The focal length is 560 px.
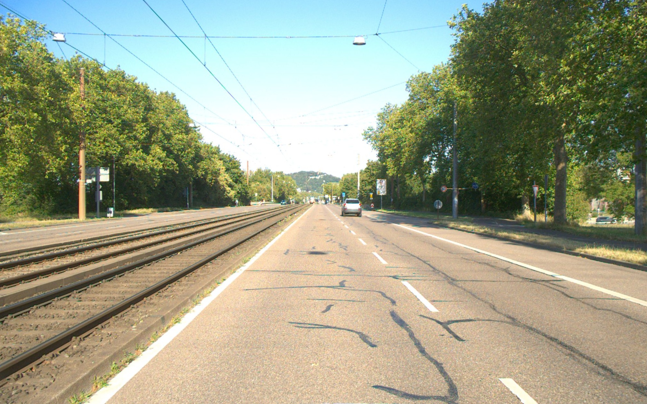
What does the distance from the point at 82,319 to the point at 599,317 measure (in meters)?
7.13

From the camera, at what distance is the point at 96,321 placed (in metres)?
7.20

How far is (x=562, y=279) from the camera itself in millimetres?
11135

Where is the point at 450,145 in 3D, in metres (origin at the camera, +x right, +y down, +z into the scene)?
(14.64, -6.14, 63.90)

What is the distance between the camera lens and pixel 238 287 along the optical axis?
9610 millimetres

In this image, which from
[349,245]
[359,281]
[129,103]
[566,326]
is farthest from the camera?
[129,103]

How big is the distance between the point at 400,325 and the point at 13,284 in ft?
26.3

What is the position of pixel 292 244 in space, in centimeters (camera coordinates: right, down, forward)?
(-105, 137, 1909)

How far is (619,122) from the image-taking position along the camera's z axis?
20571 mm

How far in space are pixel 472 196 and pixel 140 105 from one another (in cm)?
4105

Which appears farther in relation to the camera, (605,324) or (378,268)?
(378,268)

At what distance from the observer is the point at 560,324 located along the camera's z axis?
23.2ft

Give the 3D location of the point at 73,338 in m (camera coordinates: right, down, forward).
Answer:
(-2.85, 1.48, 6.42)

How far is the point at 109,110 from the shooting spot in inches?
2406

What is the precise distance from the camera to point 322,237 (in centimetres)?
2261

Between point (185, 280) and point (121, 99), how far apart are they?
5647cm

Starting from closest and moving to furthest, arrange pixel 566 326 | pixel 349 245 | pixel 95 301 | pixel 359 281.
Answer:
pixel 566 326 → pixel 95 301 → pixel 359 281 → pixel 349 245

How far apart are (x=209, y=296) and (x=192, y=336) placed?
2.58m

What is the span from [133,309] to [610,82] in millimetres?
17408

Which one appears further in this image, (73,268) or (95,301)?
(73,268)

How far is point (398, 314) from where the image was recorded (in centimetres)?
761

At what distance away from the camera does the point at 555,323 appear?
7089 millimetres

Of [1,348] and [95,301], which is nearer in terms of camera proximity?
[1,348]
